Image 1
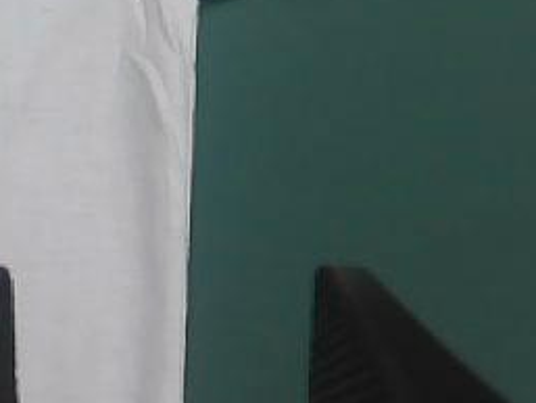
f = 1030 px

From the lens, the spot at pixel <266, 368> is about 32.0 centimetres away.
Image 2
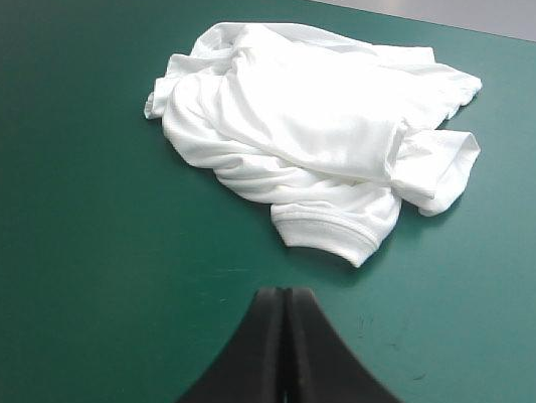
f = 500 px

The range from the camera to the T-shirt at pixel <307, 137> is 44.9 centimetres.
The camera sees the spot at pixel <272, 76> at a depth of 52.0 centimetres.
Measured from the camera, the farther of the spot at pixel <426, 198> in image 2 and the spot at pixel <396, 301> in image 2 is the spot at pixel <426, 198> in image 2.
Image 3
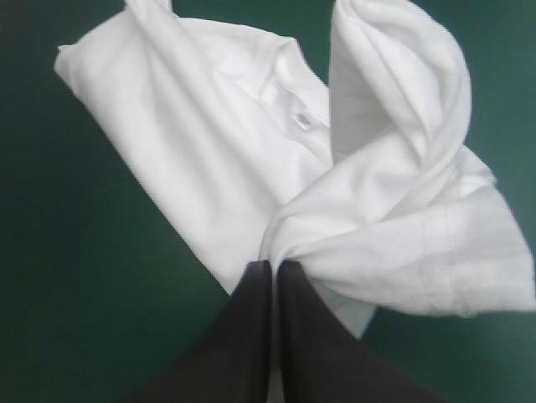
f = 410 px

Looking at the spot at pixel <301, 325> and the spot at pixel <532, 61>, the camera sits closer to the spot at pixel <301, 325>.
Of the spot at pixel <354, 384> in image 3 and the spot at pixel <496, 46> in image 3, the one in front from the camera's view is the spot at pixel <354, 384> in image 3.
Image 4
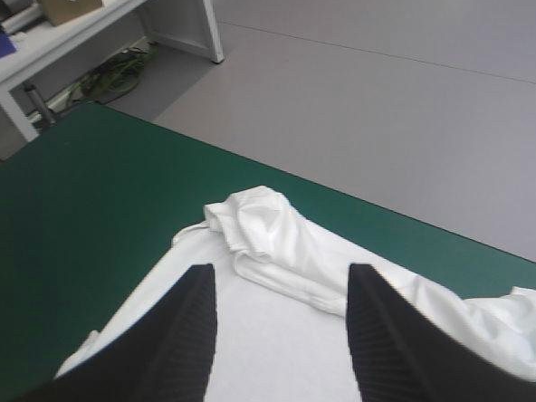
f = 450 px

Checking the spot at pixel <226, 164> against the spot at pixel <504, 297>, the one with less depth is the spot at pixel <504, 297>.
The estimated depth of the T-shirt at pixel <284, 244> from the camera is 63.5 centimetres.
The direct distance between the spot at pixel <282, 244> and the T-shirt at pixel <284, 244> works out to 0.4 centimetres.
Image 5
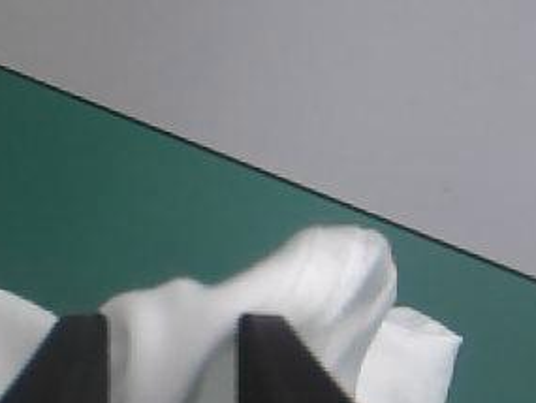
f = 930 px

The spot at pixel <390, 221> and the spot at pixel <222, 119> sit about 8.6 centimetres from each other.
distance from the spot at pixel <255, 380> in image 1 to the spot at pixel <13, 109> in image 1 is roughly 12.0 centimetres
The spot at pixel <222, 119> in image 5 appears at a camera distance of 42.0 centimetres.
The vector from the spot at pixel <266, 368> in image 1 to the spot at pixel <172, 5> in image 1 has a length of 13.8 centimetres.
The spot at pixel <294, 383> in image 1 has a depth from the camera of 31.8 centimetres.
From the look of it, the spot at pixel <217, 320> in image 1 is 32.5 centimetres from the camera.
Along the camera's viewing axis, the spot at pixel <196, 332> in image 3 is 29.1 centimetres out.
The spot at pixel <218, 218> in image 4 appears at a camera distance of 66.8 centimetres.
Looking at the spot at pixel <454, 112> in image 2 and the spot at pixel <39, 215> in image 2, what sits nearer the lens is the spot at pixel <39, 215> in image 2.
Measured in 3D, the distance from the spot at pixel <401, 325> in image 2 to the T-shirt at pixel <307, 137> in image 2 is 19.6 centimetres.
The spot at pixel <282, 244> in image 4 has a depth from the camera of 63.5 centimetres.
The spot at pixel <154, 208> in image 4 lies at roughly 76.3 centimetres from the camera.
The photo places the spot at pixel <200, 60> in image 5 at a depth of 43.5 centimetres.
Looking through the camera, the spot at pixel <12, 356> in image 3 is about 33.8 centimetres away.
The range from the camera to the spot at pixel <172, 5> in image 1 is 37.5 centimetres.
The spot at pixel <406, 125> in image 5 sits 43.5 centimetres from the camera.
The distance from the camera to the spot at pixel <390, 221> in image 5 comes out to 40.6 centimetres.
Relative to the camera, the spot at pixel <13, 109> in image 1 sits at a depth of 34.4 centimetres.
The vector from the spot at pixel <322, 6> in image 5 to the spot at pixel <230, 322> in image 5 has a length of 36.3 centimetres.
